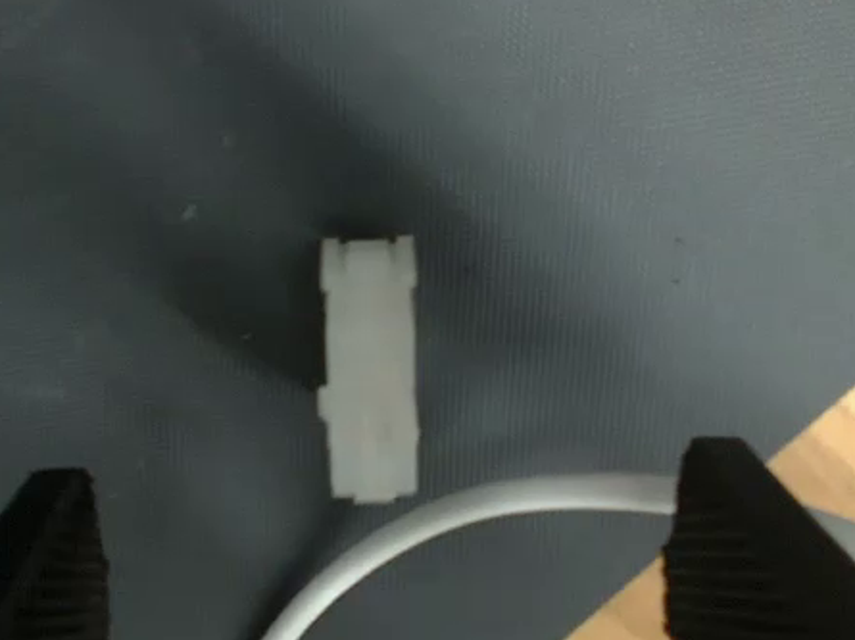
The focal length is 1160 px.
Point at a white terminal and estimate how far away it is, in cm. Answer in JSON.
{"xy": [367, 402], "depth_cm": 14.1}
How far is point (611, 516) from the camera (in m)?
0.167
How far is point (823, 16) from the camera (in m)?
0.143
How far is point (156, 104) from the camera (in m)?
0.149
